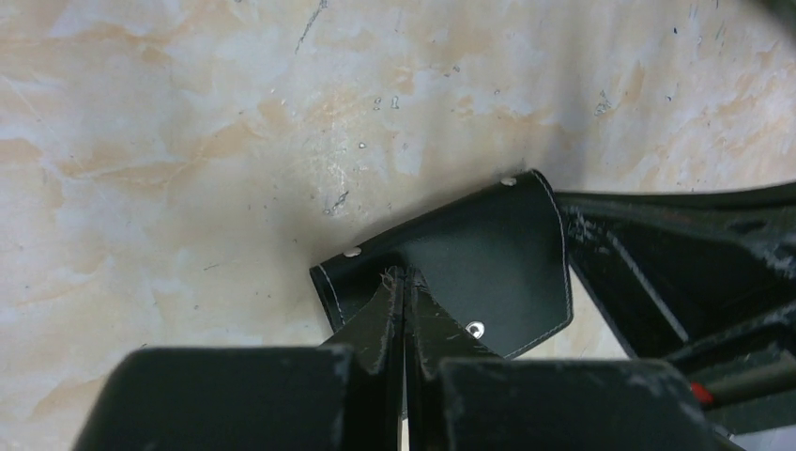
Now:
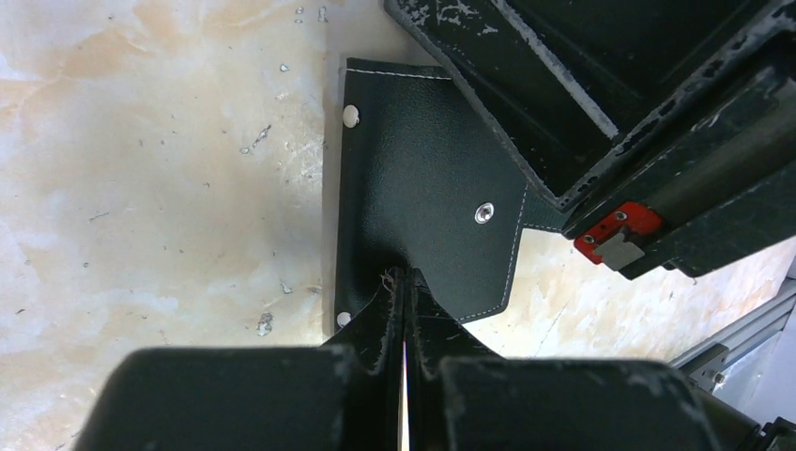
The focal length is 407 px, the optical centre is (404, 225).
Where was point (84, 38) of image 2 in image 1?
[219, 129]
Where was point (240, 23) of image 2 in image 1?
[332, 112]
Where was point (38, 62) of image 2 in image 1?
[187, 148]
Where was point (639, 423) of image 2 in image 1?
on the gripper
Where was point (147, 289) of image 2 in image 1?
[239, 328]
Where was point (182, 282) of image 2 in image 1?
[267, 322]
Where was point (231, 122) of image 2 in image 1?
[318, 189]
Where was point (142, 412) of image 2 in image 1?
on the gripper
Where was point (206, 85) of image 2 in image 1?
[302, 161]
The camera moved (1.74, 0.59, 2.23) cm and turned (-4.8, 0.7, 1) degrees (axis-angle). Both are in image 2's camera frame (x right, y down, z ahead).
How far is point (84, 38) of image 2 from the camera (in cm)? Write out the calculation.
Same point in image 1: (219, 129)
Lens distortion: small
With the camera's turn undone = (219, 129) rotated by (4.8, -0.7, -1) degrees = (207, 95)
Shift in x = 207 − 84 = 123 px
Pixels from centre = 207 − 404 = -197 px
Depth = (focal length × move right − pixels from centre × move ahead) / shift = (407 × 1.74 − (-197) × 2.23) / 123 = (708.18 − (-439.31)) / 123 = 1147.49 / 123 = 9.3 cm
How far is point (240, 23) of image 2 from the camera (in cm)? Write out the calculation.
Same point in image 1: (332, 112)
Lens distortion: small
With the camera's turn undone = (332, 112) rotated by (4.8, -0.7, -1) degrees = (322, 75)
Shift in x = 322 − 240 = 82 px
Pixels from centre = 322 − 404 = -82 px
Depth = (focal length × move right − pixels from centre × move ahead) / shift = (407 × 1.74 − (-82) × 2.23) / 82 = (708.18 − (-182.86)) / 82 = 891.04 / 82 = 10.9 cm
